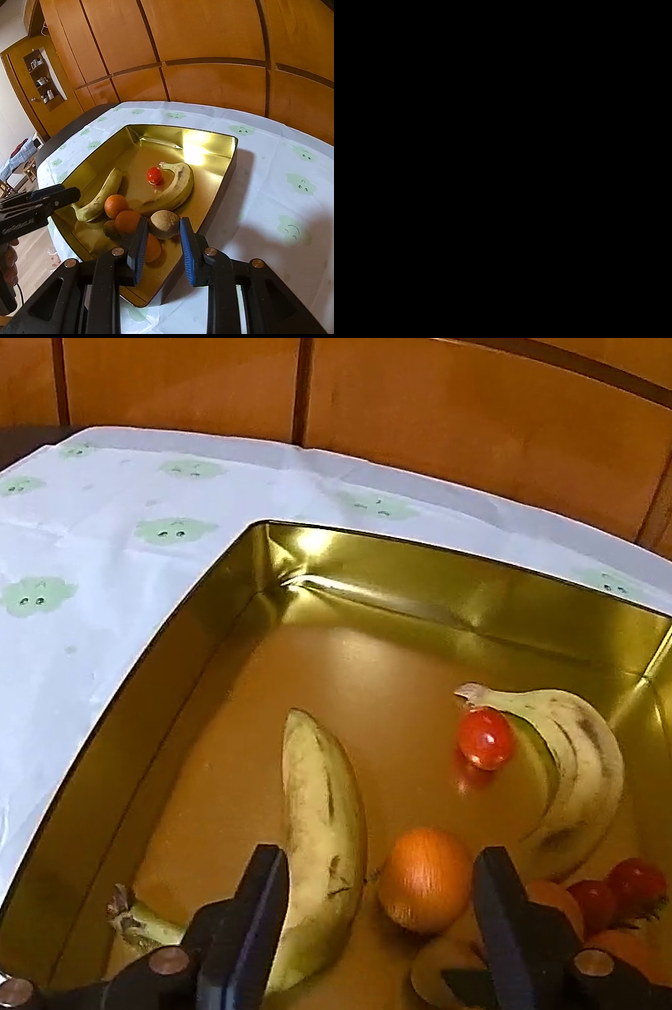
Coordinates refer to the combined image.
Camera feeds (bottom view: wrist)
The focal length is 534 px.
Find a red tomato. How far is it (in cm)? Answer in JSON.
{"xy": [485, 740], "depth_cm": 24.3}
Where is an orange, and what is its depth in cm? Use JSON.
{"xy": [427, 878], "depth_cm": 18.5}
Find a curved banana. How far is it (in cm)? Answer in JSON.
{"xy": [575, 782], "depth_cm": 23.2}
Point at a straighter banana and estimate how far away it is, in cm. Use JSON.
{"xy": [327, 826], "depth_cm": 19.4}
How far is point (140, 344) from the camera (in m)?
0.472
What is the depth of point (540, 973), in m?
0.076
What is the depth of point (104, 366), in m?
0.503
